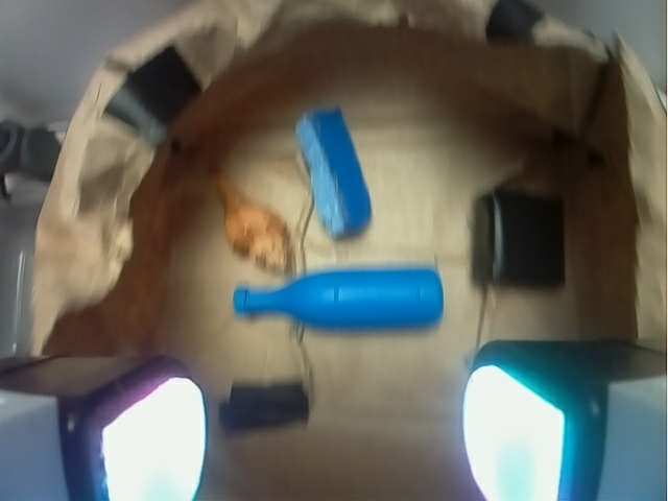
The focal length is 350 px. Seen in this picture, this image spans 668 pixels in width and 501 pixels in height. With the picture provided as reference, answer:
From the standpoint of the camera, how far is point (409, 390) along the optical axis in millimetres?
194

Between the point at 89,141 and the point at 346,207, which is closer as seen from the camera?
the point at 89,141

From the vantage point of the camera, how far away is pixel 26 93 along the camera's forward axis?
243mm

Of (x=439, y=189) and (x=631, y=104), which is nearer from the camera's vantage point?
(x=631, y=104)

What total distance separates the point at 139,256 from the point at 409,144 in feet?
0.57

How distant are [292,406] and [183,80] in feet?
0.58

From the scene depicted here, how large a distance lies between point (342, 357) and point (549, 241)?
0.13 m

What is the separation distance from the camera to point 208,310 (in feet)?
0.70

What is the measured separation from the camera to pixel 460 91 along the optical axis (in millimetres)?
193

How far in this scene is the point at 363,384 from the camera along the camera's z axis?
7.77 inches

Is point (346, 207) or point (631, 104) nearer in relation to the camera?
point (631, 104)

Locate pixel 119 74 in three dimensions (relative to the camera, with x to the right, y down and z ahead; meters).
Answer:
(-0.077, -0.070, 0.127)

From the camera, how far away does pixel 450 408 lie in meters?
0.19

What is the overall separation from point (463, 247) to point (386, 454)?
0.13m

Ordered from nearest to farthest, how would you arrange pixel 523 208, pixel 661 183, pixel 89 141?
pixel 661 183 → pixel 89 141 → pixel 523 208

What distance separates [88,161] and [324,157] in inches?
4.59

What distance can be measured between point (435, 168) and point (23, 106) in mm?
321

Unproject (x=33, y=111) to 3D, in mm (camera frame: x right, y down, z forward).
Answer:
(-233, -119, 260)

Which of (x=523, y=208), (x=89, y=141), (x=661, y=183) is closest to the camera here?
(x=661, y=183)

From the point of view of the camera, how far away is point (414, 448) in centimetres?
18.9

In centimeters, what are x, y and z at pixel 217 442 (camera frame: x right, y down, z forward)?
(-6.0, 11.3, 20.3)

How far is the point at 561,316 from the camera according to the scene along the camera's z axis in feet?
0.60

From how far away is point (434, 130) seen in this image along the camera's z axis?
0.21 meters
